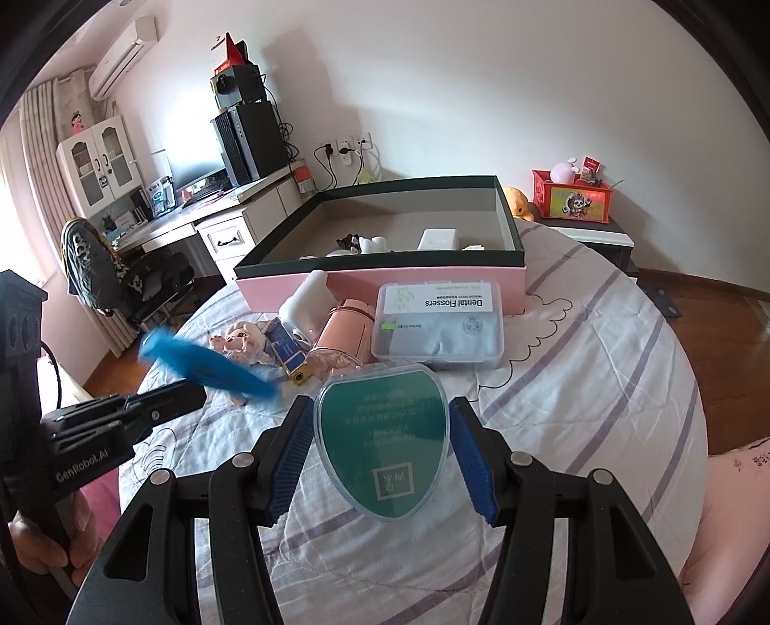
- Teleop here, how wide is the dental flosser box seen at [438, 327] so I can set the jaws (centimetres)? Answer in a sentence.
- It's about 5.7 cm across.
- farther from camera: the green insert or the dental flosser box seen at [438, 327]? Answer in a sentence.
- The dental flosser box is farther.
- How far into the scene is the small blue box seen at [289, 349], counting from the camera (centimetres)? Answer in a sentence.
- The small blue box seen at [289, 349] sits about 23.6 cm away.
- From end to end, how long is the dental flosser box seen at [438, 327] (centimetres)? Tell me briefly.
- 8.7 cm.
- If I'm looking through this camera, how far away is the nightstand (centimetres)? Tell me briefly.
- Maybe 89.6 cm.
